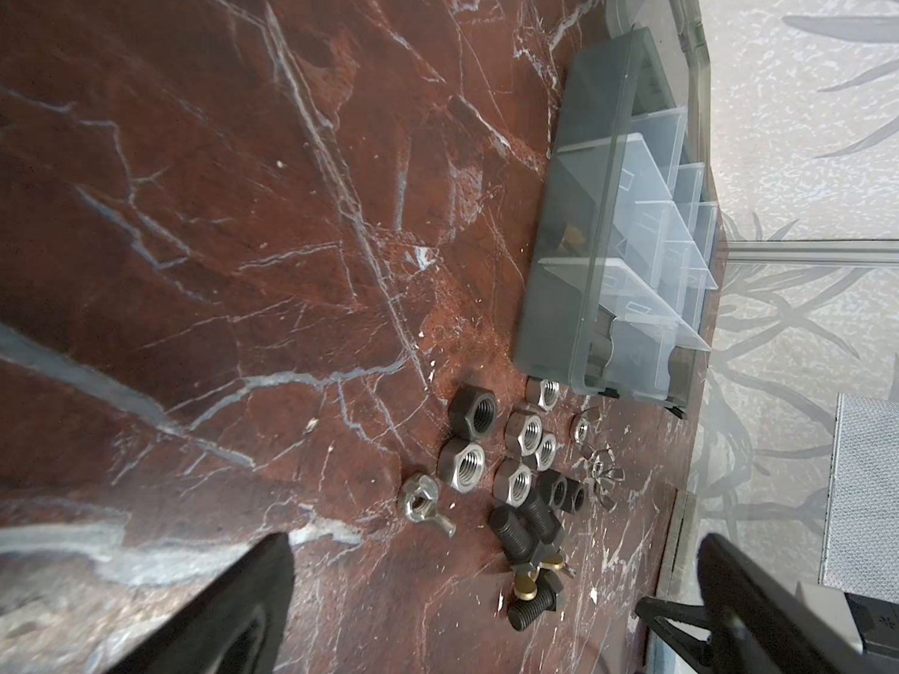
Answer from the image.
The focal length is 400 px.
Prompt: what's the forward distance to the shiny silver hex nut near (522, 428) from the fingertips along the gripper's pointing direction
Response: around 130 mm

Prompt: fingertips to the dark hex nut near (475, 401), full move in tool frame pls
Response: left by 10 mm, down by 32 mm, forward by 103 mm

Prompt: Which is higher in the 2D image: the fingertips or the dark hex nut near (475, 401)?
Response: the dark hex nut near (475, 401)

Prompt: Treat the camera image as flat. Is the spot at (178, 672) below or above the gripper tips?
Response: below

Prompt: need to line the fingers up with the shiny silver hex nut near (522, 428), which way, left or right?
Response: right

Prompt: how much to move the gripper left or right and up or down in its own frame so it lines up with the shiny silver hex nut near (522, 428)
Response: right by 16 mm, down by 71 mm

